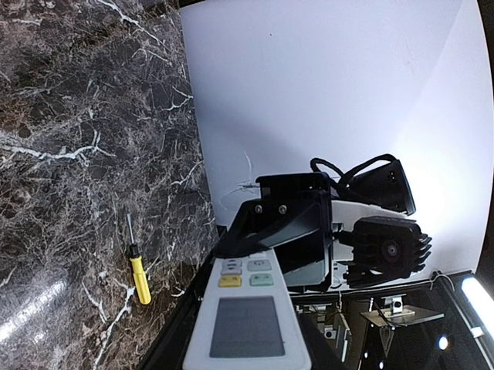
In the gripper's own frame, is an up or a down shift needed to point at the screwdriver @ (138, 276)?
down
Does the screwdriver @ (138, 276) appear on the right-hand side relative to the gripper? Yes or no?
no
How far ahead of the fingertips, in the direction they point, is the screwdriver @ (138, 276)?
21.6 centimeters
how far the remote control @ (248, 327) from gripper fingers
1.8 centimeters
